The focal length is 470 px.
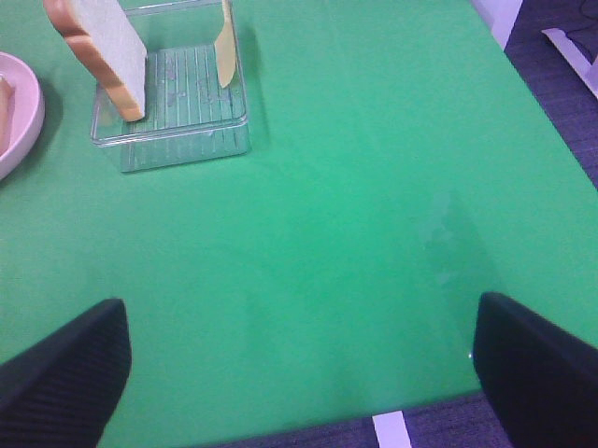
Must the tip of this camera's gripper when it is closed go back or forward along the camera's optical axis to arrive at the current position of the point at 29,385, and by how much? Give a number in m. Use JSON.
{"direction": "back", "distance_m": 0.042}

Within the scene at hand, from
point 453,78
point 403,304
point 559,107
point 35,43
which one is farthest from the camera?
point 559,107

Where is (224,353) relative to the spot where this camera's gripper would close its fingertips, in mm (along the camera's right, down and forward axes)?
(-52, 70, 206)

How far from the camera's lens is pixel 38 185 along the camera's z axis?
423mm

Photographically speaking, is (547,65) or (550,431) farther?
(547,65)

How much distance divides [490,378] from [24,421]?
0.098 meters

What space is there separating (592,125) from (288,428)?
1.520 metres

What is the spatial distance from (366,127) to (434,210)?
0.109 metres

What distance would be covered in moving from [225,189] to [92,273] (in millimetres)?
125

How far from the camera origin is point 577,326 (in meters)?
0.325

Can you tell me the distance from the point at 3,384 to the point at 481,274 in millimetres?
330

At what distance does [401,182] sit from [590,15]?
6.035 feet

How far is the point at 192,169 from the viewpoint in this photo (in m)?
0.425

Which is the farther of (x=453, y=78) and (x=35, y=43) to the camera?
(x=35, y=43)

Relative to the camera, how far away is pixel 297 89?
1.572 ft

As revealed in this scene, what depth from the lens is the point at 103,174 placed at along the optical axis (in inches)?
16.79

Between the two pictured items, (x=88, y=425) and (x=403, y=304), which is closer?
(x=88, y=425)

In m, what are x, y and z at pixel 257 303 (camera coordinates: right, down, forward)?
(-0.031, 0.071, 0.346)

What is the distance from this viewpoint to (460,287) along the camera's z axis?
0.346m

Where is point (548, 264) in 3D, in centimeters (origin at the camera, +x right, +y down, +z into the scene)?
(18.7, 4.2, 35.2)

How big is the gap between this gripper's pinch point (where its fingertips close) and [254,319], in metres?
0.227

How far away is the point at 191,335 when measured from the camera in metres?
0.335

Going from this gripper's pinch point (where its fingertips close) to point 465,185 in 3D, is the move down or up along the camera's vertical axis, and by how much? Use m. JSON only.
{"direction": "up", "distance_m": 0.050}

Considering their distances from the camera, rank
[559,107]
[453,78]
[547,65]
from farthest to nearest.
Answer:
[547,65], [559,107], [453,78]

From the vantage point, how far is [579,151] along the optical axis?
1391 mm

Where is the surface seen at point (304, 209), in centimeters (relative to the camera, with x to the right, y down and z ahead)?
(0.4, 0.1, 39.3)

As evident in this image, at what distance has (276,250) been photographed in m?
0.372
